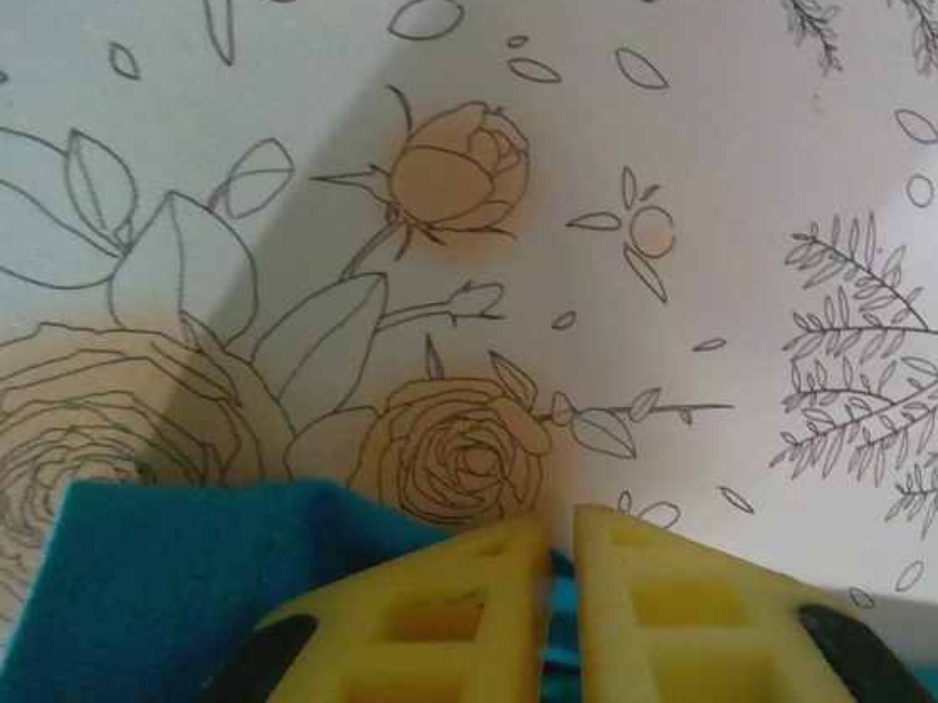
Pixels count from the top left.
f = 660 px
In this picture, the blue cloth @ <158, 577> is left of the gripper or right?
Options: left | right
Answer: left
